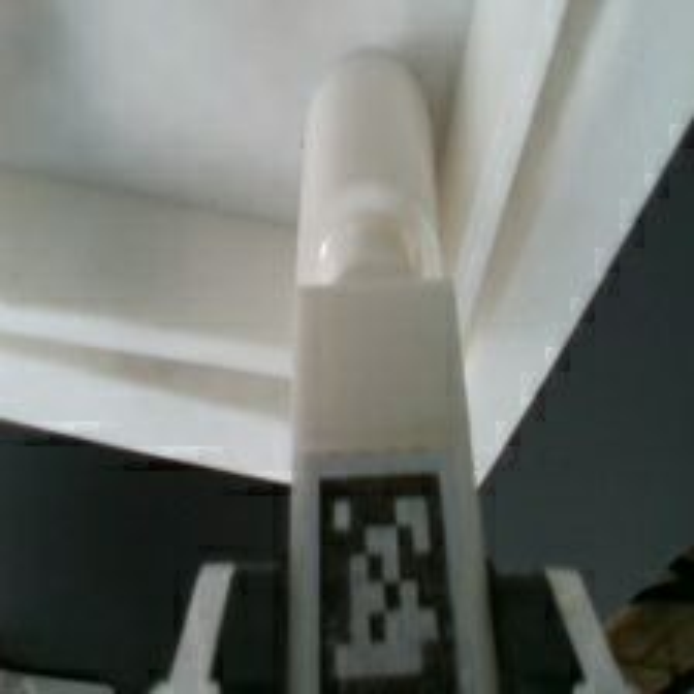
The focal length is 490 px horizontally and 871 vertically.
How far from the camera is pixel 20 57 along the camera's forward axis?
116 mm

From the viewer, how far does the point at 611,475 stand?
21.4 cm

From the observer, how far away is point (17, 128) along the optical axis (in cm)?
12.2

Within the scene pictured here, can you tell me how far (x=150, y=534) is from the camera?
0.756 feet

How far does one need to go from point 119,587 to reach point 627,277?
0.247 meters

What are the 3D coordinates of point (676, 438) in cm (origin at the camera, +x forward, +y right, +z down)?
(20.1, 13.3, 2.2)

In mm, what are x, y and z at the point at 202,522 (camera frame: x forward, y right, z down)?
(226, -69, 47)

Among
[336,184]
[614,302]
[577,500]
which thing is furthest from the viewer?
[577,500]

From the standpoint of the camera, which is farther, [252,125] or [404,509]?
[252,125]

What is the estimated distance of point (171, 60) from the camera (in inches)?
4.55

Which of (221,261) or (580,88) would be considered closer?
(580,88)

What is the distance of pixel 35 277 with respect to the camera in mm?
118

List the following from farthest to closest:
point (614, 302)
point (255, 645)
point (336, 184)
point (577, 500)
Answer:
point (577, 500)
point (614, 302)
point (336, 184)
point (255, 645)

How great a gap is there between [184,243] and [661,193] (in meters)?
0.134

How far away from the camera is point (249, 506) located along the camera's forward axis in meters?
0.221

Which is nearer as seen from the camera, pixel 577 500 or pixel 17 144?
pixel 17 144

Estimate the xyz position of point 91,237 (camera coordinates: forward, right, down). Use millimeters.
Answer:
(124, -66, -15)

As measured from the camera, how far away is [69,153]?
0.409 feet

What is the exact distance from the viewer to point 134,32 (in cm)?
11.3

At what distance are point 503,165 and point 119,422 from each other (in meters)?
0.106

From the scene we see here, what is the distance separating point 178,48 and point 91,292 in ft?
0.129

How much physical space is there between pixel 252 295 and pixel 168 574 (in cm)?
16.0

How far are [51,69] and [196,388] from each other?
0.180ft
